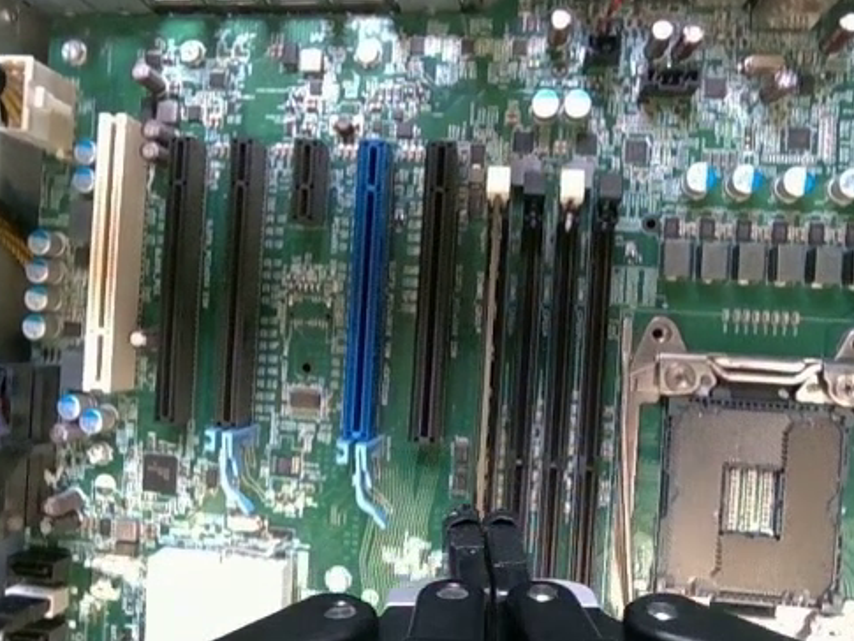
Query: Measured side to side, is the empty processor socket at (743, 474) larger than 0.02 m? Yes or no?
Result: Yes
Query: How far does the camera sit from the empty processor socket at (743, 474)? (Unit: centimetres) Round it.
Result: 20 cm
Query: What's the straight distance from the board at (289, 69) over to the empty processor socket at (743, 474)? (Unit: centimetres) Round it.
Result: 19 cm
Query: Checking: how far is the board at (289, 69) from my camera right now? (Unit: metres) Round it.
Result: 0.22 m
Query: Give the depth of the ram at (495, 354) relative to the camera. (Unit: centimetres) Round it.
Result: 21 cm
